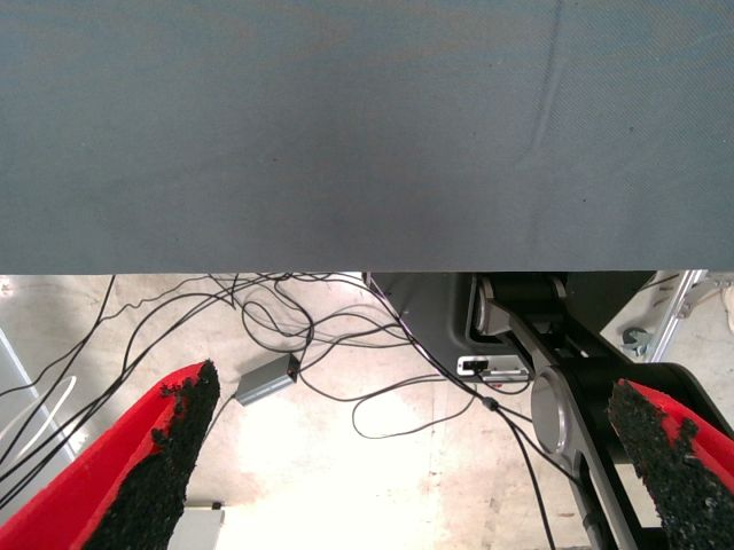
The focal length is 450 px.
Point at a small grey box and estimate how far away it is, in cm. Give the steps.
Location: (266, 380)
Edges: (234, 395), (300, 364)
Size in pixels = √((300 − 234)² + (395 − 364)²) = 73 px
Real size ≈ 24.2 cm
Distance = focal length × real size / size in pixels = 450 × 24.2 / 73 = 149.2 cm
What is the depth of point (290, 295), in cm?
135.5
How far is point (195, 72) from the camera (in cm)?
19.6
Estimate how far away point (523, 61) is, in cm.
19.7
